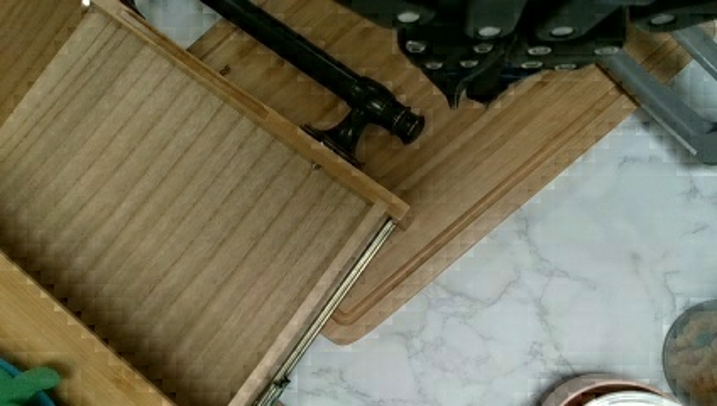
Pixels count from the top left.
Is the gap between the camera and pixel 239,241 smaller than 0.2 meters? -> no
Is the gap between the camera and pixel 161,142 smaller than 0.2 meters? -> no
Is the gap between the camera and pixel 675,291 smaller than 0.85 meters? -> yes
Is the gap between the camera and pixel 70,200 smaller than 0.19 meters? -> no
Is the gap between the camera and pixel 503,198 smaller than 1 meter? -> yes
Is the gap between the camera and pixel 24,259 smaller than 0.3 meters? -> no
